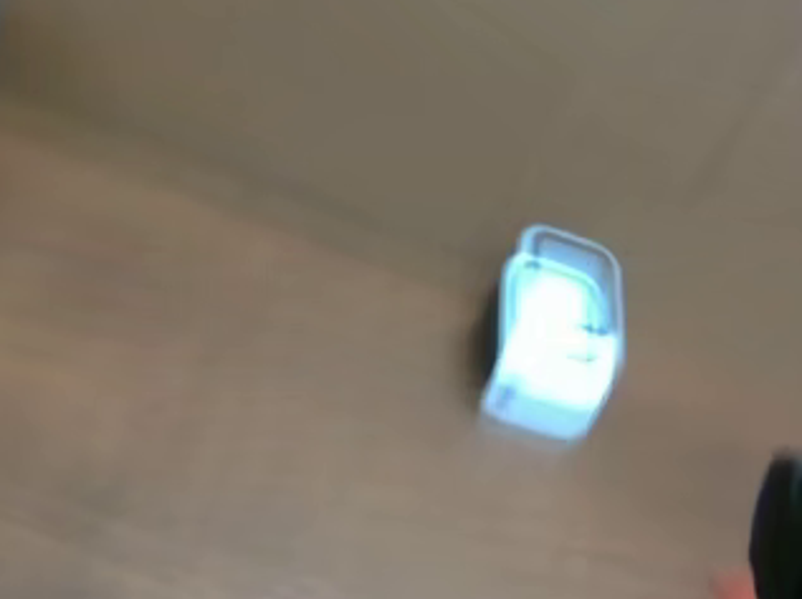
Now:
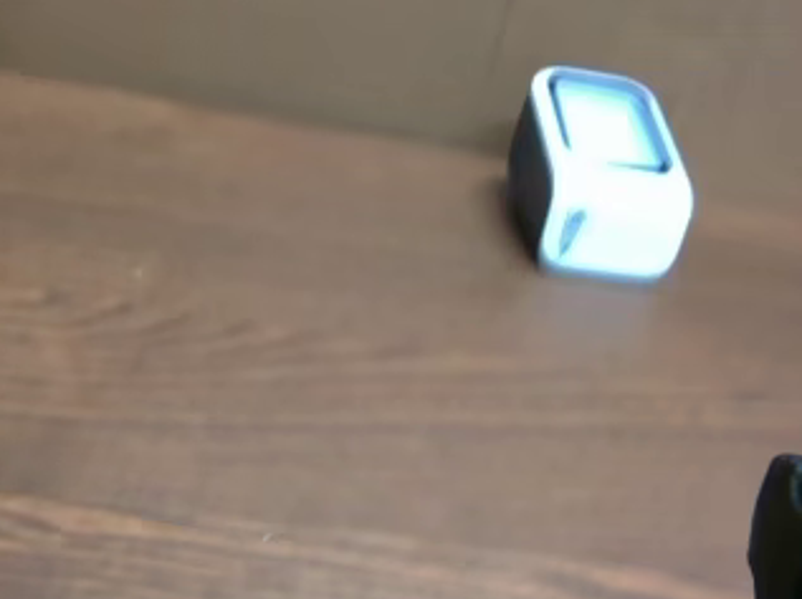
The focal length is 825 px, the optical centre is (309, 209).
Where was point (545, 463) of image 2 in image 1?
[437, 580]
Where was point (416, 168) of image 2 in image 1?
[410, 305]
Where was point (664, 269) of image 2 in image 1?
[577, 434]
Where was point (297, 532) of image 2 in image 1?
[256, 598]
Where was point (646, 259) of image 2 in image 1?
[564, 425]
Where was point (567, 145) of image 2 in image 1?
[516, 326]
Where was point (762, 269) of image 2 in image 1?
[662, 445]
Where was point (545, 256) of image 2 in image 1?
[485, 411]
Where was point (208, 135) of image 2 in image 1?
[253, 249]
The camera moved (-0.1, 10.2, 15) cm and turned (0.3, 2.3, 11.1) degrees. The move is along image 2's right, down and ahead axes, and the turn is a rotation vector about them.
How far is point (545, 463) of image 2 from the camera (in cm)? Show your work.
In image 1: (437, 580)
Lens distortion: small
Without the rotation = (437, 580) rotated by (-0.3, -2.3, -11.1) degrees = (473, 554)
Shift in y = 554 - 463 = 91 px
Pixels from centre = 554 - 209 = 345 px
Depth = (focal length · move down - pixels from centre · move ahead) / shift = (825 · 10.2 - 345 · 15) / 91 = (8415 - 5175) / 91 = 3240 / 91 = 35.6 cm
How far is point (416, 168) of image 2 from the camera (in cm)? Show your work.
In image 1: (410, 305)
Lens distortion: small
Without the rotation = (410, 305) rotated by (-0.3, -2.3, -11.1) degrees = (394, 291)
Shift in y = 291 - 168 = 123 px
Pixels from centre = 291 - 209 = 82 px
Depth = (focal length · move down - pixels from centre · move ahead) / shift = (825 · 10.2 - 82 · 15) / 123 = (8415 - 1230) / 123 = 7185 / 123 = 58.4 cm
